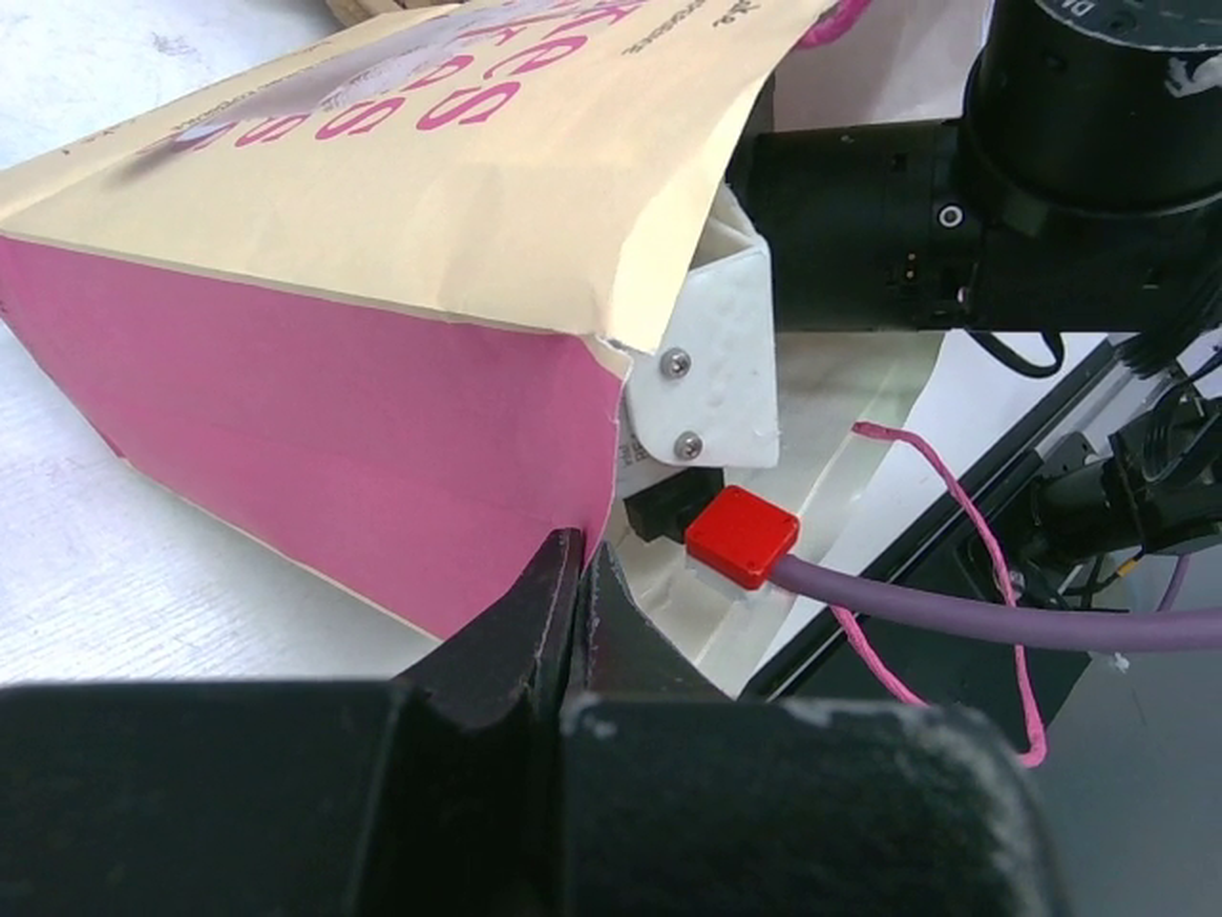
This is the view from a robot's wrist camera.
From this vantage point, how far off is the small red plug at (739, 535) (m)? 0.155 meters.
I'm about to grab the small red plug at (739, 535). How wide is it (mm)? 18 millimeters.
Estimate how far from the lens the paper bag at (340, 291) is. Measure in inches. 5.1 inches.
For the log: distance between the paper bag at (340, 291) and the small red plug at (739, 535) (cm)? 8.9 centimeters.
